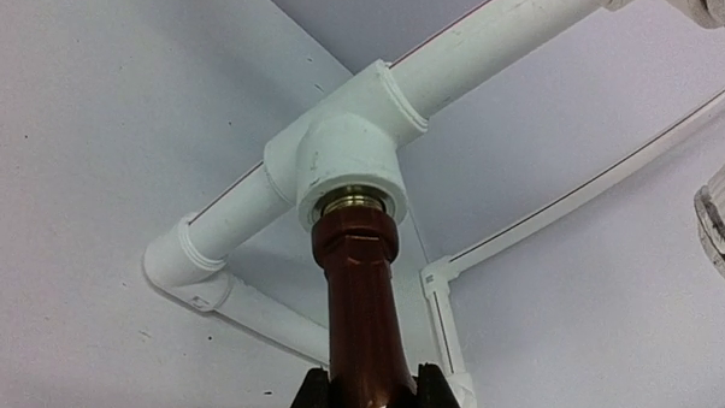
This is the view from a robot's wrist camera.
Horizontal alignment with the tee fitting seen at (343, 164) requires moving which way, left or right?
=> Left, as far as I can tell.
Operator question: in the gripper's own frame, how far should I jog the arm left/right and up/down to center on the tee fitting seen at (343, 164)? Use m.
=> The gripper should go 0.012 m left and 0.033 m up.
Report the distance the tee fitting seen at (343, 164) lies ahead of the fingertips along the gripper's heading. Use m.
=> I'd say 0.054 m.
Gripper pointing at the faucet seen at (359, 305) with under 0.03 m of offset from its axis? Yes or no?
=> Yes
